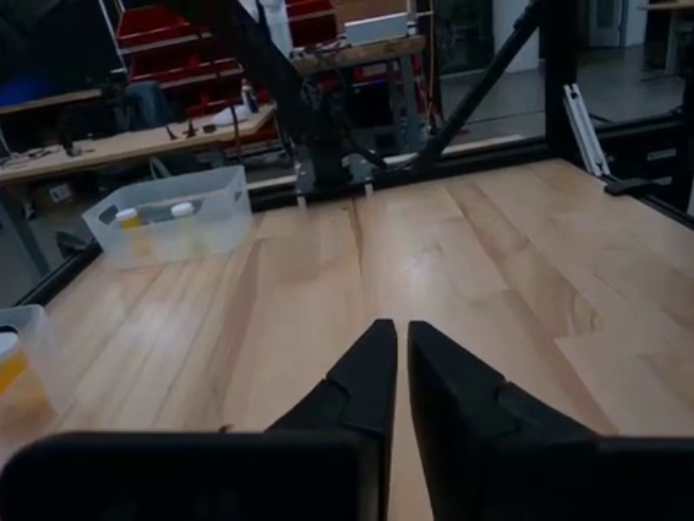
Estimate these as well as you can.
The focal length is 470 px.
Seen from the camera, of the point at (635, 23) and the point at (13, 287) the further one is the point at (635, 23).
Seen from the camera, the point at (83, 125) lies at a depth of 9 feet.
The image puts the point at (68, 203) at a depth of 12 feet.
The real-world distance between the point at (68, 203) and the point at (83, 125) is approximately 4 feet.
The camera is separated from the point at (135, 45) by 11 feet.
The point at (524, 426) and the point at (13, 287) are 11 feet apart.
